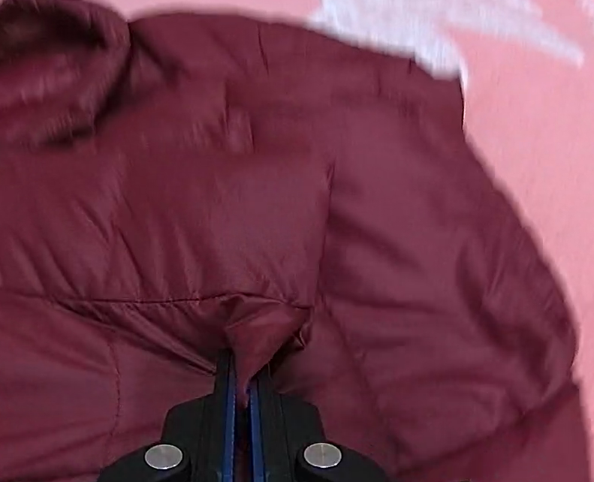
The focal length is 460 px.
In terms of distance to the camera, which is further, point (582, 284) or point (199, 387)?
point (582, 284)

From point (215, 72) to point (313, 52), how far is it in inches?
1.94

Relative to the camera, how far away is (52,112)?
0.191 m

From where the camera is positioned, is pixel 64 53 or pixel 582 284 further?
pixel 64 53

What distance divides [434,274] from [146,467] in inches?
3.57

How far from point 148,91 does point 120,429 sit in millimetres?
156

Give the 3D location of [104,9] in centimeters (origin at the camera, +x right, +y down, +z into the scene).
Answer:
(-9.9, -12.5, 21.0)

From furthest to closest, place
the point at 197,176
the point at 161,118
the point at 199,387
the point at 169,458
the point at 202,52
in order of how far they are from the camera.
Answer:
the point at 202,52 → the point at 161,118 → the point at 197,176 → the point at 199,387 → the point at 169,458

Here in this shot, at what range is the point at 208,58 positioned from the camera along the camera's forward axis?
0.703 ft

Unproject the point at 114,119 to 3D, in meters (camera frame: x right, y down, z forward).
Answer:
(-0.080, -0.054, 0.190)

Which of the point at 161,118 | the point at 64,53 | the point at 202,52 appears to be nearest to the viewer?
the point at 161,118

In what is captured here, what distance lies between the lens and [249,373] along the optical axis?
105 mm

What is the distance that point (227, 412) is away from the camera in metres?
0.091

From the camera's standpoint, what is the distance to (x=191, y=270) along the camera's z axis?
125mm

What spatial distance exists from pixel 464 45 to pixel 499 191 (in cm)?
15.0

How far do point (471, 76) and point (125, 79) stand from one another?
184mm

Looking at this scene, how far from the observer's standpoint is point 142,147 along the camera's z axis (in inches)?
6.34

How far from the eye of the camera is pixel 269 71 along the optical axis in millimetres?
201

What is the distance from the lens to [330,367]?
116 mm

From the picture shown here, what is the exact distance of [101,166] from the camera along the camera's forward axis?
151 mm

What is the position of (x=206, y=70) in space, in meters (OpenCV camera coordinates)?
(-0.042, -0.082, 0.209)

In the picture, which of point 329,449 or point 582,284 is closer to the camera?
point 329,449

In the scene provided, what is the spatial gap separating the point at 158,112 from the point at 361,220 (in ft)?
0.330
